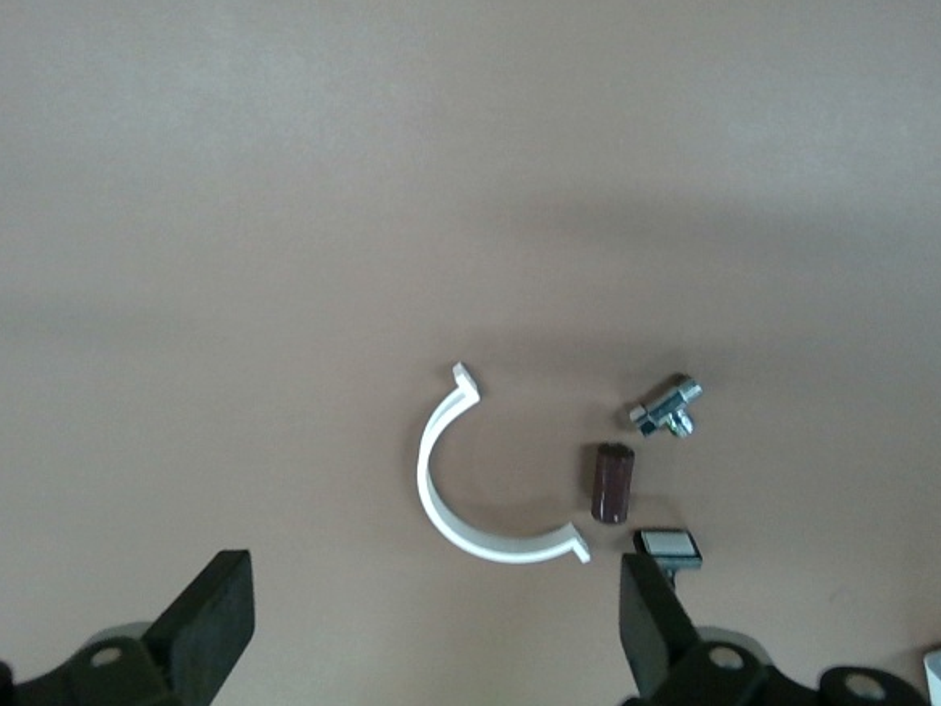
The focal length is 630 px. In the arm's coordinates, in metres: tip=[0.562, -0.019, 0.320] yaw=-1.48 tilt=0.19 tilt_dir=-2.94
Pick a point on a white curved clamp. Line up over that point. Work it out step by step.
White curved clamp: pixel (564, 539)
Spot straight below the gripper: (453, 318)
Offset right in the image ≈ 0.088 m
Offset up in the image ≈ -0.189 m
Image right, in the arm's axes = (cos(yaw), sin(yaw)) = (cos(-1.48), sin(-1.48)) = (0.091, -0.996)
Image up, in the arm's axes = (-sin(yaw), cos(yaw)) = (0.996, 0.091)
Move = offset right × image right + offset up × image up = 0.088 × (0.091, -0.996) + (-0.189) × (0.996, 0.091) = (-0.180, -0.105) m
Goal = tip + move = (0.562, -0.019) + (-0.180, -0.105) = (0.382, -0.124) m
Distance to move = √((-0.180)² + (-0.105)²) = 0.208 m
Lined up already (within 0.02 m)? 0.208 ≥ 0.02, so no
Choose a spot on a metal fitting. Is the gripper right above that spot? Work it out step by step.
Metal fitting: pixel (669, 410)
Spot straight below the gripper: (453, 318)
Offset right in the image ≈ 0.167 m
Offset up in the image ≈ -0.073 m
Image right, in the arm's axes = (cos(yaw), sin(yaw)) = (cos(-1.48), sin(-1.48)) = (0.091, -0.996)
Image up, in the arm's axes = (-sin(yaw), cos(yaw)) = (0.996, 0.091)
Move = offset right × image right + offset up × image up = 0.167 × (0.091, -0.996) + (-0.073) × (0.996, 0.091) = (-0.058, -0.173) m
Goal = tip + move = (0.562, -0.019) + (-0.058, -0.173) = (0.504, -0.192) m
Distance to move = √((-0.058)² + (-0.173)²) = 0.182 m
Lined up (within 0.02 m)? 0.182 ≥ 0.02, so no
